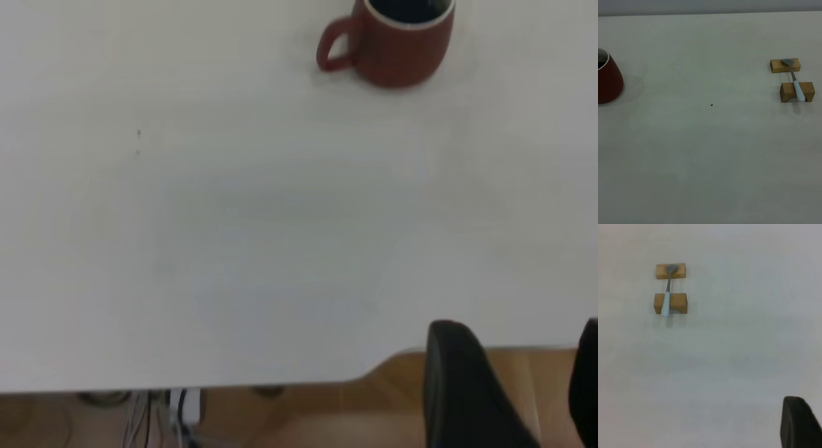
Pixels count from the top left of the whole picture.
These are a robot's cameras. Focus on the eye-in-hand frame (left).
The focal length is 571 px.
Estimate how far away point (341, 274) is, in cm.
48.0
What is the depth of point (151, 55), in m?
0.555
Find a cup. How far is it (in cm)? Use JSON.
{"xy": [394, 42], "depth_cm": 47.7}
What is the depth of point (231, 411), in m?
1.198
